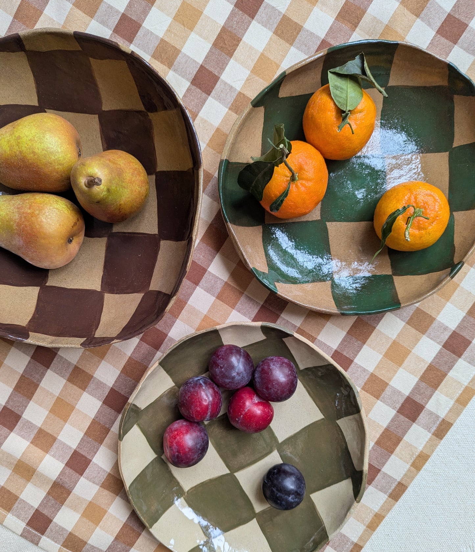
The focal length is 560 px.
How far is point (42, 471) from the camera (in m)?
0.639
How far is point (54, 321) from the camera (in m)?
0.572
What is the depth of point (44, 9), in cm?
59.6
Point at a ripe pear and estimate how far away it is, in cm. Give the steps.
Position in the image: (110, 185)
Edge pixels: (71, 173), (147, 196)
Apparent span = sqrt((147 - 71)^2 + (196 - 173)^2) = 79 px
Physical span: about 7.4 cm
Distance = focal length * physical span / apparent span = 560 * 7.4 / 79 = 52.5 cm
